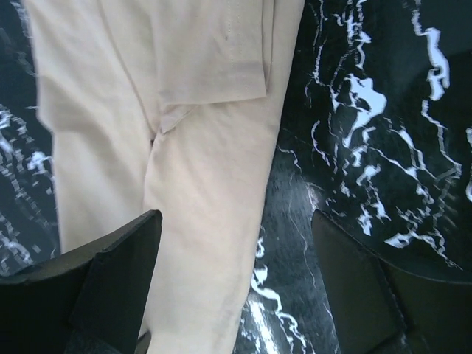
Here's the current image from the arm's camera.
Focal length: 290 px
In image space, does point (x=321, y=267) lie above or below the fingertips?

below

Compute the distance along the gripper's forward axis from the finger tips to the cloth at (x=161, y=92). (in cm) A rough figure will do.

14 centimeters

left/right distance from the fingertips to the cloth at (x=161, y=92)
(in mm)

65 millimeters to the left

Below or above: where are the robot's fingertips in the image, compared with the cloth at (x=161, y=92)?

below

